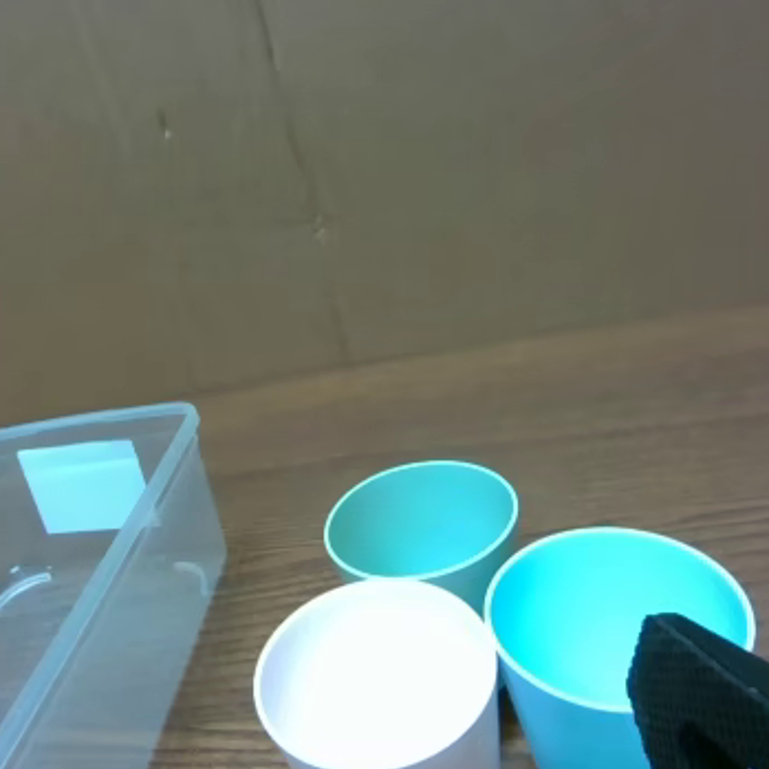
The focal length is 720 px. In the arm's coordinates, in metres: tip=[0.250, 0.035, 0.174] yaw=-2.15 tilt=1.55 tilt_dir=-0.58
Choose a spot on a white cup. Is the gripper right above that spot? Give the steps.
White cup: pixel (380, 664)
Where the gripper would land: below the picture
Error right in the picture ≈ 0.003 m
Error up in the picture ≈ 0.103 m
Picture right, in the arm's axes = (cos(yaw), sin(yaw)) = (cos(-2.15), sin(-2.15)) = (-0.547, -0.837)
Picture up, in the arm's axes = (-sin(yaw), cos(yaw)) = (0.837, -0.547)
Move = error right × picture right + error up × picture up = 0.003 × (-0.547, -0.837) + 0.103 × (0.837, -0.547) = (0.085, -0.059) m
Goal = tip + move = (0.250, 0.035) + (0.085, -0.059) = (0.335, -0.024) m
Length of the move = √(0.085² + (-0.059)²) = 0.103 m
Lined up (within 0.02 m)? 0.103 ≥ 0.02, so no
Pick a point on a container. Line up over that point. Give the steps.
Container: pixel (40, 536)
Where the gripper would land: below the picture
Error right in the picture ≈ -0.209 m
Error up in the picture ≈ 0.311 m
Picture right, in the arm's axes = (cos(yaw), sin(yaw)) = (cos(-2.15), sin(-2.15)) = (-0.547, -0.837)
Picture up, in the arm's axes = (-sin(yaw), cos(yaw)) = (0.837, -0.547)
Move = error right × picture right + error up × picture up = -0.209 × (-0.547, -0.837) + 0.311 × (0.837, -0.547) = (0.375, 0.005) m
Goal = tip + move = (0.250, 0.035) + (0.375, 0.005) = (0.625, 0.040) m
Length of the move = √(0.375² + 0.005²) = 0.375 m
Lined up to begin with (within 0.02 m)? 0.375 ≥ 0.02, so no
